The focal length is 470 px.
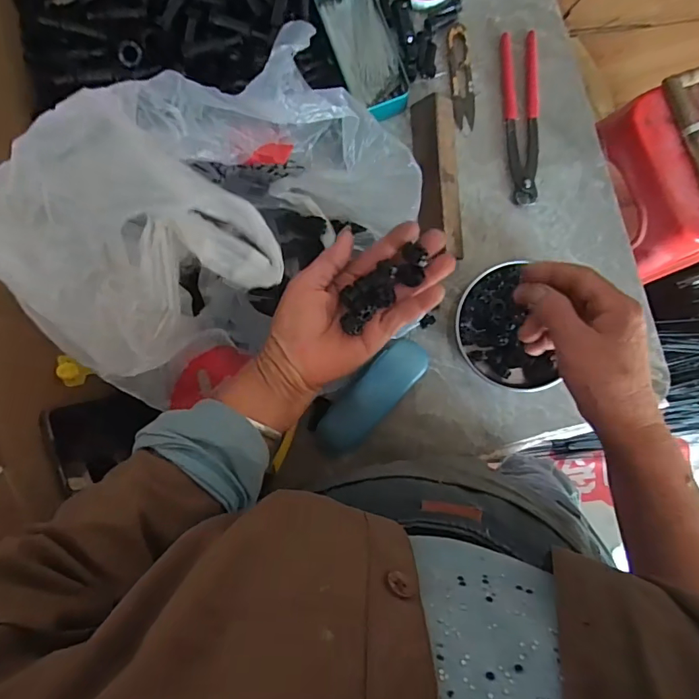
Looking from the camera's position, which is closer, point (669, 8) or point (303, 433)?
point (303, 433)

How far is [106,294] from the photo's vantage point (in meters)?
0.226

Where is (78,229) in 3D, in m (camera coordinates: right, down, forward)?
(-0.111, -0.049, 0.192)

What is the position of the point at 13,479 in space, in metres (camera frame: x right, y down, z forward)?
(-0.259, 0.100, 0.361)

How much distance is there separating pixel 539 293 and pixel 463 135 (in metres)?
0.296

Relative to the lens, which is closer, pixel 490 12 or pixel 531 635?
pixel 531 635

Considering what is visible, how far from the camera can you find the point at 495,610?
206 millimetres

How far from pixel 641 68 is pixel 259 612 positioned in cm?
177.0

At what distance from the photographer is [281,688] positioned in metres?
0.146

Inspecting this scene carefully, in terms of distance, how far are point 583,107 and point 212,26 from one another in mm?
437

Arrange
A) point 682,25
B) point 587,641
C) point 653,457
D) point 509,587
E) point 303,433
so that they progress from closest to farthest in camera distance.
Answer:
point 587,641 → point 509,587 → point 653,457 → point 303,433 → point 682,25

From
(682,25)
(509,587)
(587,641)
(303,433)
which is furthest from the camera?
(682,25)

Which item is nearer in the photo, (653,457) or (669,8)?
(653,457)

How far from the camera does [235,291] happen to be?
0.465m

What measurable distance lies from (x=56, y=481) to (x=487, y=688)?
37.2 centimetres

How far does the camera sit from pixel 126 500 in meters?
0.281

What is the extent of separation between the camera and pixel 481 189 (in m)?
0.553

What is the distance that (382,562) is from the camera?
205mm

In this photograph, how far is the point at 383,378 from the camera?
52.3 cm

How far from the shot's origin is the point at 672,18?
142.1 centimetres

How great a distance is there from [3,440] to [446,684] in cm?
35.8

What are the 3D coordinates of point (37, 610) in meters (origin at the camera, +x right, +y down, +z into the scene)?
(-0.139, 0.116, 0.209)

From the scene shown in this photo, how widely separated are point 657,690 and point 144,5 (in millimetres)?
717
